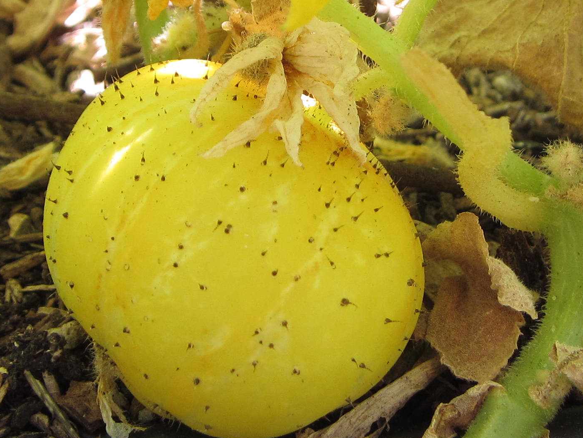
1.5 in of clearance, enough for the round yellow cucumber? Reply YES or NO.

NO

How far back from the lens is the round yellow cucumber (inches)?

approximately 10.7 in

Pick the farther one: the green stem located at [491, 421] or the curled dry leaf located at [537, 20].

the curled dry leaf

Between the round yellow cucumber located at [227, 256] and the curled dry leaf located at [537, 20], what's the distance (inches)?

approximately 3.9 in

